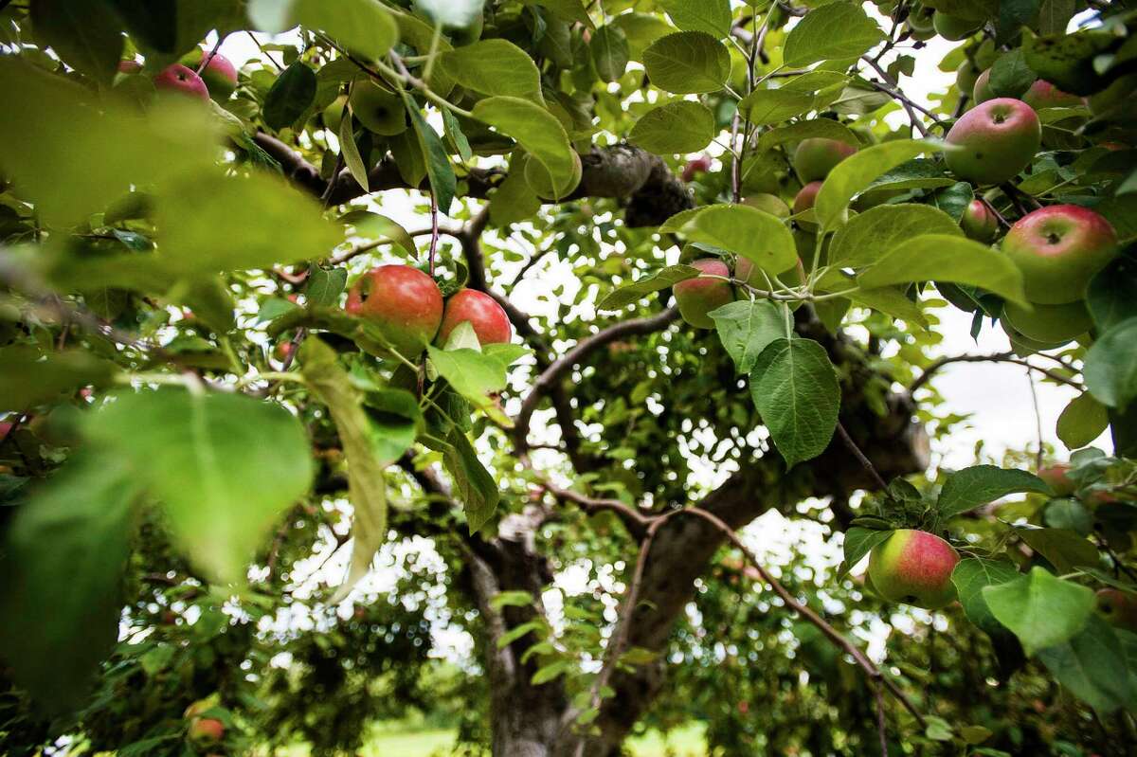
<question>Would you mind estimating how wide the ripe red apple located at <1058, 251> is? A rough figure will do. Use a full sentence.</question>
<answer>The width across the ripe red apple located at <1058, 251> works out to 64 millimeters.</answer>
<question>Longest side of the cluster of apples located at <423, 309> — how long? A rough figure will do. Use a full sentence.</question>
<answer>Lengthwise, the cluster of apples located at <423, 309> comes in at around 121 millimeters.</answer>
<question>Give the depth of the cluster of apples located at <423, 309> relative to the camera. A rough figure will do. Use a full sentence.</question>
<answer>The camera sees the cluster of apples located at <423, 309> at a depth of 523 millimeters.</answer>
